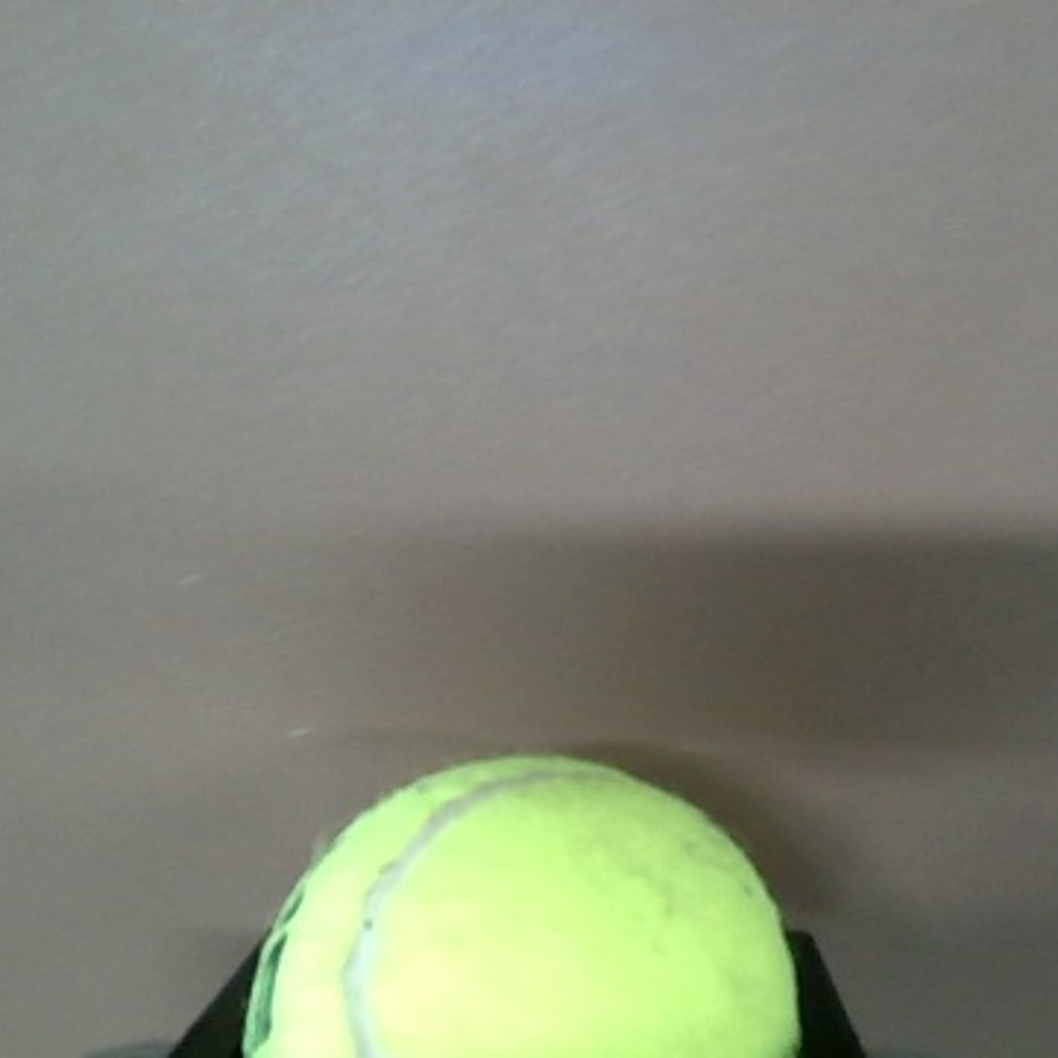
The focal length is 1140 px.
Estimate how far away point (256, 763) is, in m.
0.158
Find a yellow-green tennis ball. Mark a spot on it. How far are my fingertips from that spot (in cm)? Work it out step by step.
Where the fingertips would meet: at (548, 983), depth ≈ 16.4 cm
Yellow-green tennis ball: at (520, 1033), depth ≈ 11.5 cm
Ahead = object depth - fingertip depth = 11.5 - 16.4 = -4.9 cm
Right of the fingertips ≈ 0.0 cm
Down from the fingertips ≈ -1.3 cm
Straight-line distance = √(ahead² + right² + down²) = √((-4.9)² + 0.0² + (-1.3)²) = 5.1 cm
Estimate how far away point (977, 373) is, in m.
0.142
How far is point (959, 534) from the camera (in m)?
0.146
